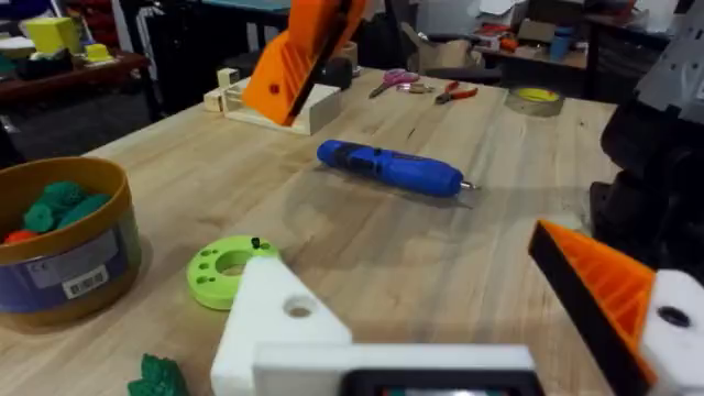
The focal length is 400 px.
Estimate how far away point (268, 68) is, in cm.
28.6
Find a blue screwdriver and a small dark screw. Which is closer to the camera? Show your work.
Blue screwdriver: at (416, 174), depth: about 50.9 cm
Small dark screw: at (671, 314), depth: about 11.8 cm
Depths: 11.8 < 50.9
Closer to the camera: small dark screw
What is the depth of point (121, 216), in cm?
34.3
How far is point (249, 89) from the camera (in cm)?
29.2
